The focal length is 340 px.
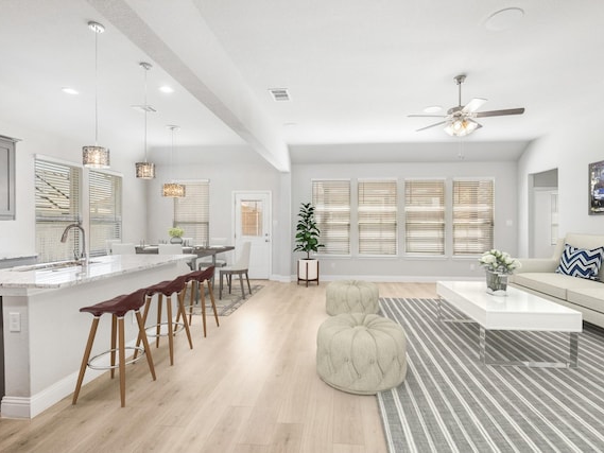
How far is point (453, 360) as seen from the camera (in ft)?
9.98

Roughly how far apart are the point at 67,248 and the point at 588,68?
297 inches

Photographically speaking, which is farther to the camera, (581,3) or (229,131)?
(229,131)

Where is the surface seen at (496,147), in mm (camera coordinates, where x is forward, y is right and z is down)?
(6692, 3947, -1593)

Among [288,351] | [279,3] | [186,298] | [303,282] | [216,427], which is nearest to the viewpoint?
[216,427]

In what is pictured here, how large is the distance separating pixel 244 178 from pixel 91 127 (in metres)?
3.02

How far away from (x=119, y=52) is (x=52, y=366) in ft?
9.05

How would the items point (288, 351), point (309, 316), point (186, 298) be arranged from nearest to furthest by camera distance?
point (288, 351) → point (309, 316) → point (186, 298)

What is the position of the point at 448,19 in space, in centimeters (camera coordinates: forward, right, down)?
(267, 118, -167)

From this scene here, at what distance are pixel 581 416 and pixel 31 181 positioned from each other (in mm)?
6603

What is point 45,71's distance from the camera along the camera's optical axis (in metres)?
3.73

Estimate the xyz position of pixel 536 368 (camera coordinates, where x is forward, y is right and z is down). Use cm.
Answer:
(285, 204, 124)

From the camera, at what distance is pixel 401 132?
19.6 ft

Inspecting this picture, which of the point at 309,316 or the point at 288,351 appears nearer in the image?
the point at 288,351

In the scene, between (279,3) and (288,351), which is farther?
(288,351)

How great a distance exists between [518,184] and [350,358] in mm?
6485

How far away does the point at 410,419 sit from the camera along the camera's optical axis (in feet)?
6.99

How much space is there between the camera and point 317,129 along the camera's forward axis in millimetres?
5934

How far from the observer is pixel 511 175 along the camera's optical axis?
7055mm

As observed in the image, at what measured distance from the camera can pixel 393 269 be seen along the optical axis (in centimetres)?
744

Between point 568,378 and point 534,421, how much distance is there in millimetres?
909

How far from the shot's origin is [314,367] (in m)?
2.98

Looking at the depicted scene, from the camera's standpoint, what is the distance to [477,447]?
1.84 metres
